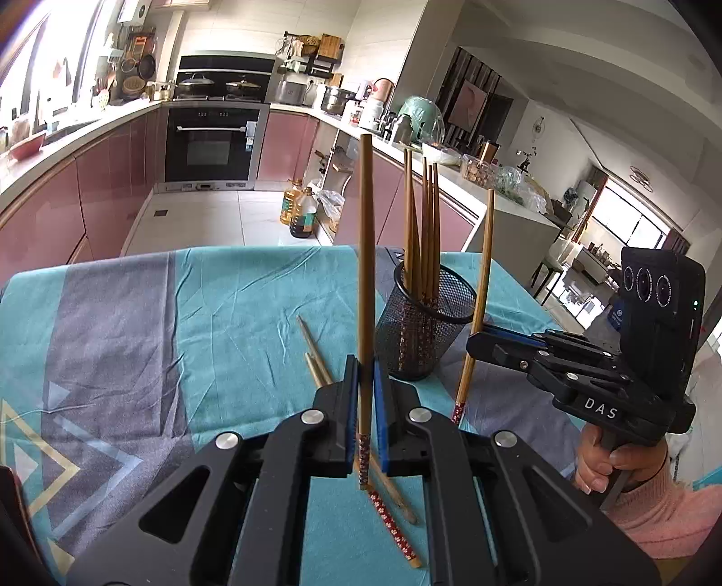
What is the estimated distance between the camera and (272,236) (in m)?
1.714

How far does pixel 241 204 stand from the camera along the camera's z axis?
6.349 ft

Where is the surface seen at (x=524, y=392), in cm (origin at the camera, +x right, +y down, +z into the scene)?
(21.0, 13.2, 30.3)

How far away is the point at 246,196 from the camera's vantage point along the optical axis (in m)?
2.051

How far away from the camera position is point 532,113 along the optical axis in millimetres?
3234

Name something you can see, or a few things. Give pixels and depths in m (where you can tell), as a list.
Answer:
- cloth (342, 533)
- table (226, 316): 0.265 m

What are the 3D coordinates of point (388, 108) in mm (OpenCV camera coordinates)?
(162, -1184, 1516)

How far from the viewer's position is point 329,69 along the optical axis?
80.22 inches

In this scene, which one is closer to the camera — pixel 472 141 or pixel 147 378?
pixel 147 378

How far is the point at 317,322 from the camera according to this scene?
302mm

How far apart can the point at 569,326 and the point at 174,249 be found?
4017mm

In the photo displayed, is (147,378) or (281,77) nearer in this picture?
(147,378)

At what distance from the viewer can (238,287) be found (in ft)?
0.979

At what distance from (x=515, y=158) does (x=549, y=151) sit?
99.2 centimetres

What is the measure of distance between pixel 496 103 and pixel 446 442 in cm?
454.1

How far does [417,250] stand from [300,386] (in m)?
0.167

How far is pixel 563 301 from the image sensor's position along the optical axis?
3289 millimetres
